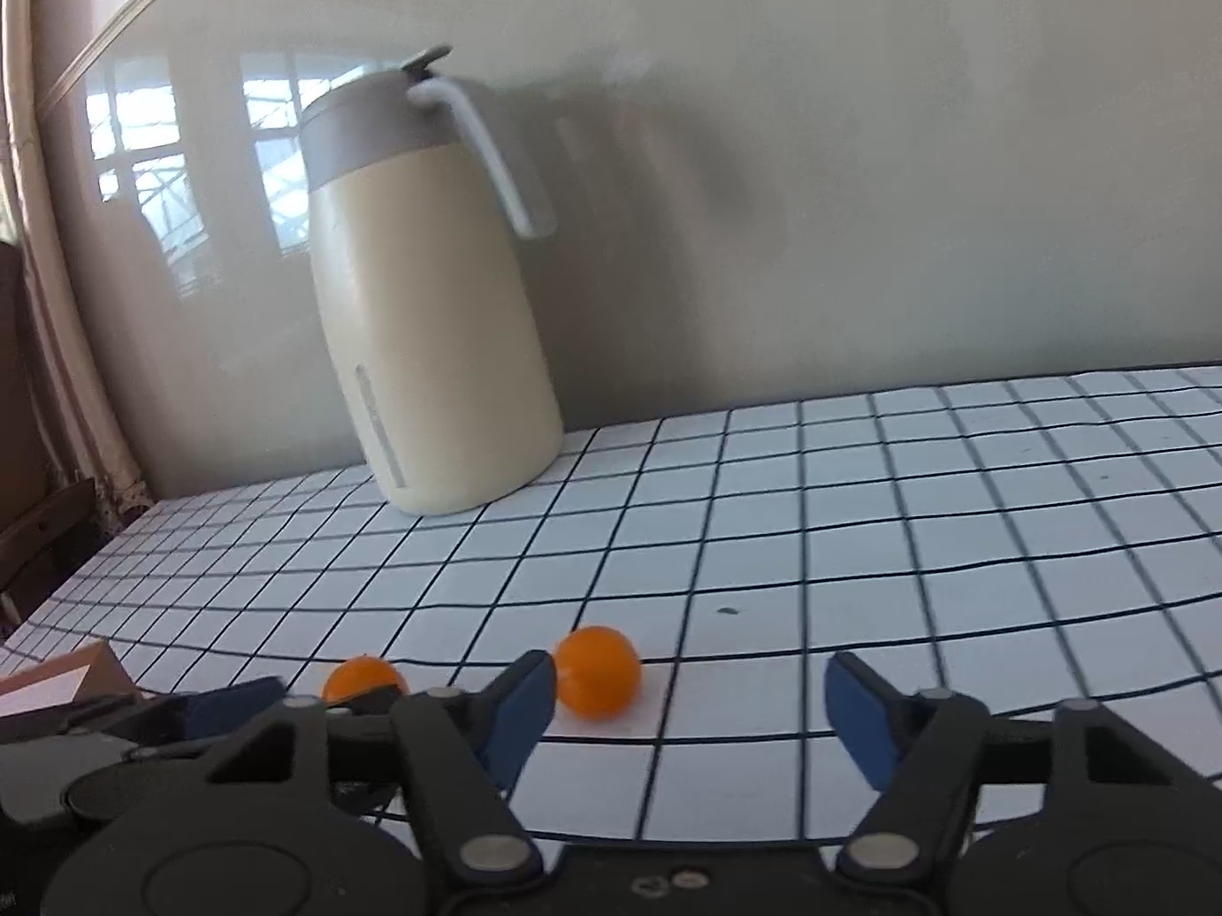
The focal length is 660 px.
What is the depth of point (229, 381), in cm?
53.5
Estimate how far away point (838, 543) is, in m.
0.288
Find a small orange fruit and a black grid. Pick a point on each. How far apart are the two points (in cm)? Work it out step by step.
Small orange fruit: pixel (597, 664), depth ≈ 20.8 cm
Black grid: pixel (1191, 548), depth ≈ 22.4 cm
Offset across the image ≈ 24.6 cm
Depth offset = 22.4 − 20.8 = 1.6 cm
Distance = √(offset across the image² + depth offset²) = √(24.6² + 1.6²) = 24.7 cm
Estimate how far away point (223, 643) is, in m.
0.308
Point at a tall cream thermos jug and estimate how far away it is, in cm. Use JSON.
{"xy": [415, 161], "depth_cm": 30.7}
